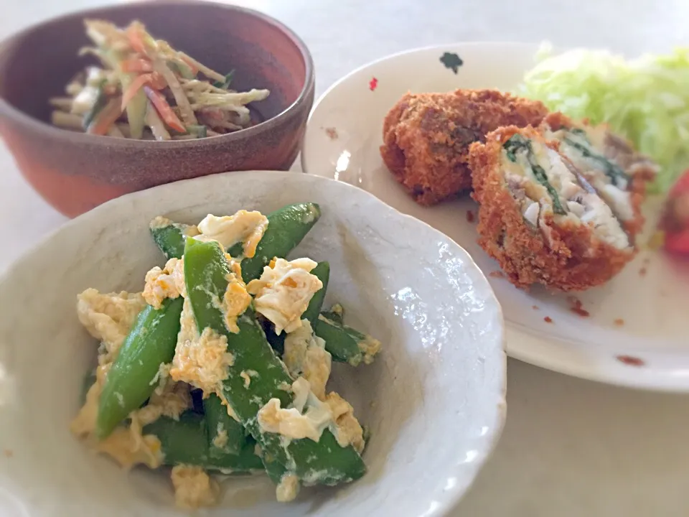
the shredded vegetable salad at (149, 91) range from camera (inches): 10.6
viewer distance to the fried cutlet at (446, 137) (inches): 12.8
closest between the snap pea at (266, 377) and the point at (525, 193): snap pea at (266, 377)
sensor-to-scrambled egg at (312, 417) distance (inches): 8.5
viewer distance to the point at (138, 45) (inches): 10.7
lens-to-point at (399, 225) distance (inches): 9.9
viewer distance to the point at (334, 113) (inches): 13.4
